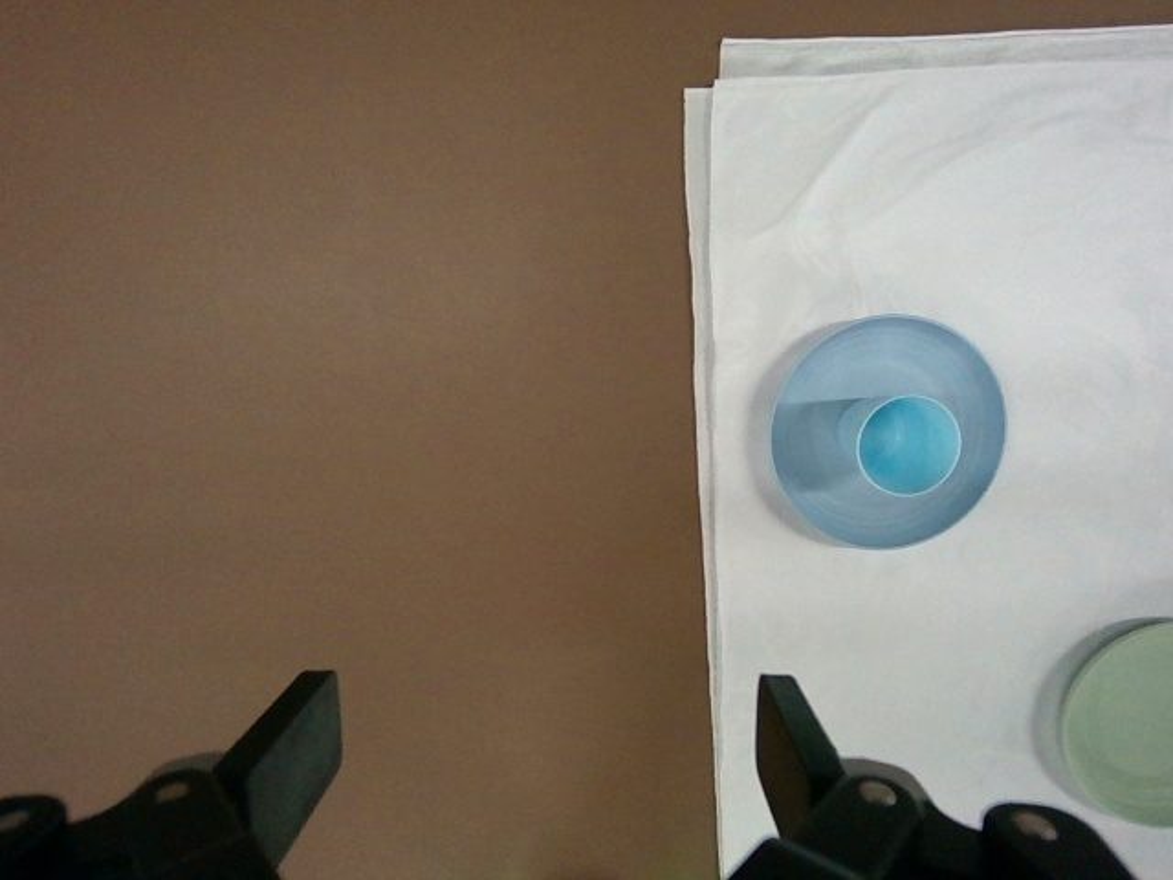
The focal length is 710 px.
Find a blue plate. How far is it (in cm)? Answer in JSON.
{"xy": [825, 413], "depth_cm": 60.4}
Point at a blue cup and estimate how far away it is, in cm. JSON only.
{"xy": [908, 446], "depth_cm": 57.5}
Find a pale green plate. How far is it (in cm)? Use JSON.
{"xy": [1128, 725], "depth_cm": 64.2}
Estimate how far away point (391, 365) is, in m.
0.610
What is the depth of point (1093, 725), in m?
0.641
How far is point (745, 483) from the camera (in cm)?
62.0
